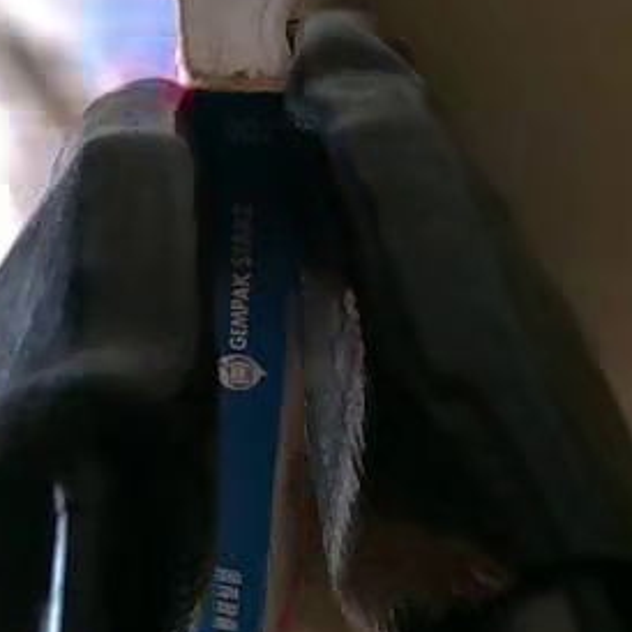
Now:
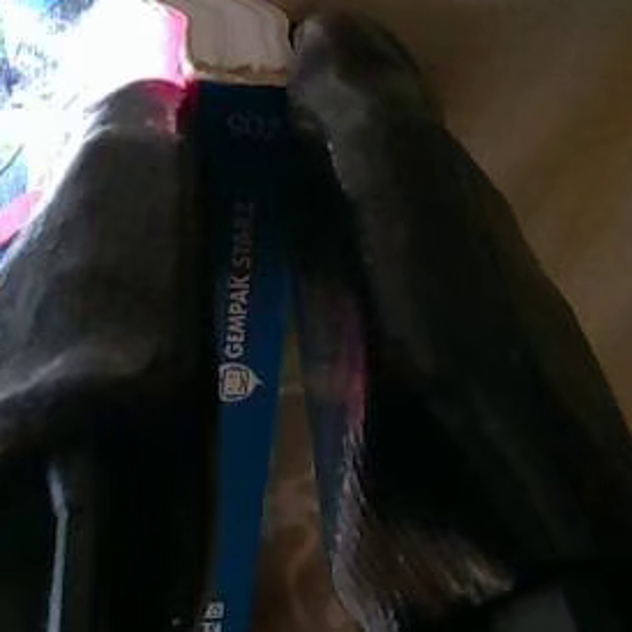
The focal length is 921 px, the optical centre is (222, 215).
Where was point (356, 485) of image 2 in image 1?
on the gripper
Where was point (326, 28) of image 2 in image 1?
on the gripper
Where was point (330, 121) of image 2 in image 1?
on the gripper
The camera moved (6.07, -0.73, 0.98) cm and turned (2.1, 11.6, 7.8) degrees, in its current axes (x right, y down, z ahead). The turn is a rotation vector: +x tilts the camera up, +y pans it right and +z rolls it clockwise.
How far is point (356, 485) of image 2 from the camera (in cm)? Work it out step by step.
Match in image 1: it moves with the camera, so can't triangulate
Depth ≈ 6.8 cm
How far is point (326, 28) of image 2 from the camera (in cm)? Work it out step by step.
Match in image 1: it moves with the camera, so can't triangulate
Depth ≈ 9.9 cm
